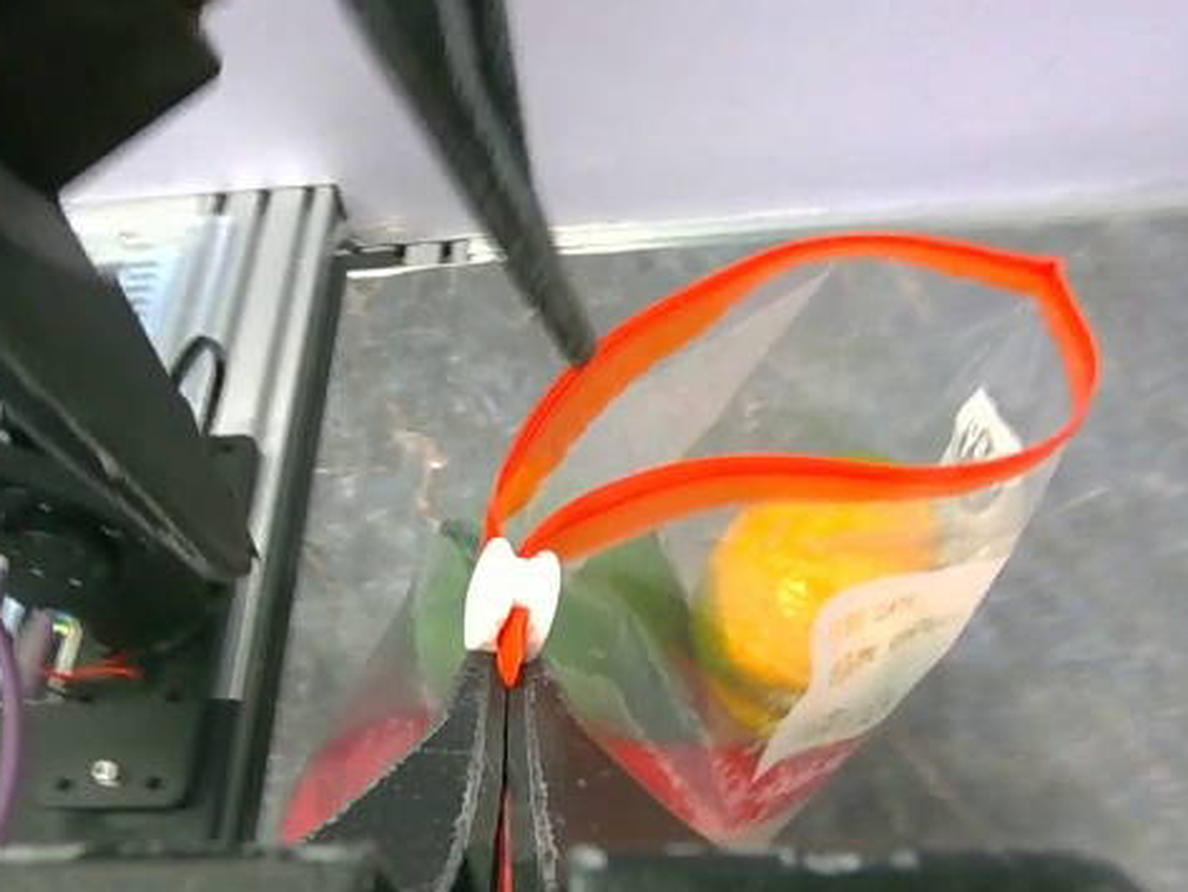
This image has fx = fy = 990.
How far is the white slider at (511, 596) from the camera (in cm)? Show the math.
Physical span ≈ 1.2 cm
Edge pixels: (469, 592), (556, 602)
Span in the image = √((556 - 469)² + (602 - 592)²) = 88 px
Depth = focal length · physical span / span in the image = 990 · 1.2 / 88 = 13.5 cm
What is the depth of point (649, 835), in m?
0.080
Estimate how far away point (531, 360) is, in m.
0.540
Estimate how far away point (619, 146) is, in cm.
61.3
